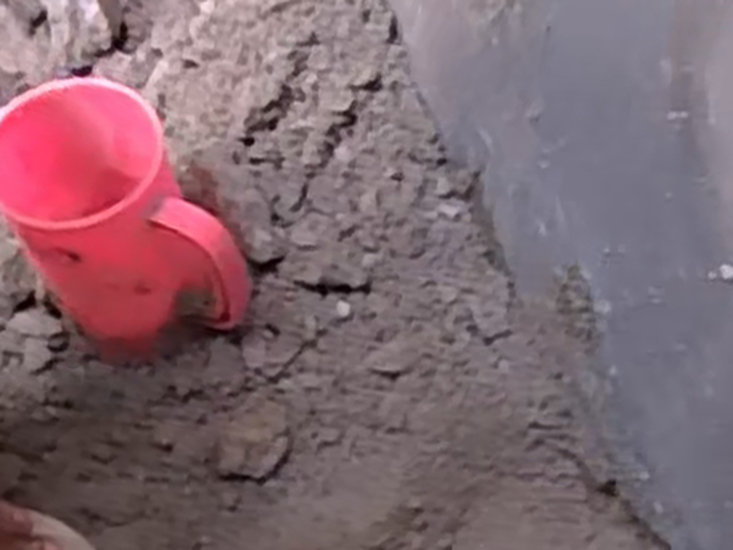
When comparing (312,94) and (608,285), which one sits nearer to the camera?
(608,285)

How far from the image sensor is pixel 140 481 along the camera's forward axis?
0.604 meters

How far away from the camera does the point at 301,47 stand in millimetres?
632

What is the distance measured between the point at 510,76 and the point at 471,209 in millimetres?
130

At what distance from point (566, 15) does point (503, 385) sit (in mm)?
234

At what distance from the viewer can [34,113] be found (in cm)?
58.2

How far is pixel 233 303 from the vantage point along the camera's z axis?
59.0 cm

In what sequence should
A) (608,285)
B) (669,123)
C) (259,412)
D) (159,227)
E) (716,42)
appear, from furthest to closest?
(259,412), (159,227), (608,285), (669,123), (716,42)

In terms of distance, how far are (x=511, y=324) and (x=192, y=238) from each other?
0.582ft

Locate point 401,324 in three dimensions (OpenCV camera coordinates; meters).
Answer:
(0.018, 0.026, 0.631)

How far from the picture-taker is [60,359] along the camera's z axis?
641mm

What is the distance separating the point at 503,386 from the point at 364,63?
0.186m

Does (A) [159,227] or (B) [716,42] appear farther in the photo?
(A) [159,227]

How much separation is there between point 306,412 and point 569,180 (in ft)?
0.660

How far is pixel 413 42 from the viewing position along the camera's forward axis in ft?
2.023

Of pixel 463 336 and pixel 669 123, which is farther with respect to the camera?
pixel 463 336

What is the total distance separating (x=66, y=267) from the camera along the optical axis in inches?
22.03

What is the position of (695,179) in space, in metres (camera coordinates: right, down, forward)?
(0.109, -0.032, 0.389)

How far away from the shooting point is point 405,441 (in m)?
0.608

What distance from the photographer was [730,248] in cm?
38.4

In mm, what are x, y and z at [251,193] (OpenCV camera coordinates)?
(-60, -42, 622)

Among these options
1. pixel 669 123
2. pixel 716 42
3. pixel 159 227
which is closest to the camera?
pixel 716 42

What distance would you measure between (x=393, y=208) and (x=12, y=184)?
0.195 m
